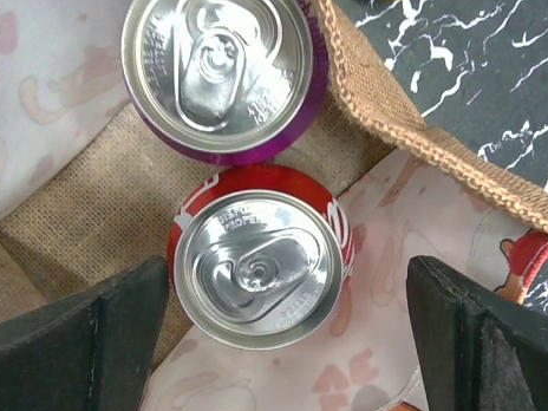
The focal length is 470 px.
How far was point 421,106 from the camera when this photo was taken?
0.254 metres

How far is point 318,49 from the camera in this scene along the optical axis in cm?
13.5

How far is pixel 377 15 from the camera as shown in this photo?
0.794 ft

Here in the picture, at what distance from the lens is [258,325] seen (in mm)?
154

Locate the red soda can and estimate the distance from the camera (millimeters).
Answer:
(260, 268), 149 millimeters

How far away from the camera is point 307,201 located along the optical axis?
0.150 m

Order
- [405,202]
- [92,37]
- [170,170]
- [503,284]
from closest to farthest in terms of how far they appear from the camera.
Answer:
[503,284] < [92,37] < [405,202] < [170,170]

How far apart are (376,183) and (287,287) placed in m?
0.106

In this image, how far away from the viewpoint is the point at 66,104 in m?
0.193

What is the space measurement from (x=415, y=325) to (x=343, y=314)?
75mm

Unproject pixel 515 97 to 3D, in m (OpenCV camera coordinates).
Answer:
(0.139, -0.062, 0.256)

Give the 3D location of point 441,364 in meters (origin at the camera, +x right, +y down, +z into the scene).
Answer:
(0.042, 0.040, 0.113)

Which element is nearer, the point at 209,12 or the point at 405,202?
the point at 209,12

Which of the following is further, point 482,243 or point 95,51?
point 95,51

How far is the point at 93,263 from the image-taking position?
261mm

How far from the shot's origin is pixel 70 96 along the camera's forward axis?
192 mm

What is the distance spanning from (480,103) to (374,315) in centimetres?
14.3

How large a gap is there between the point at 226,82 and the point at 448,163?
68 mm
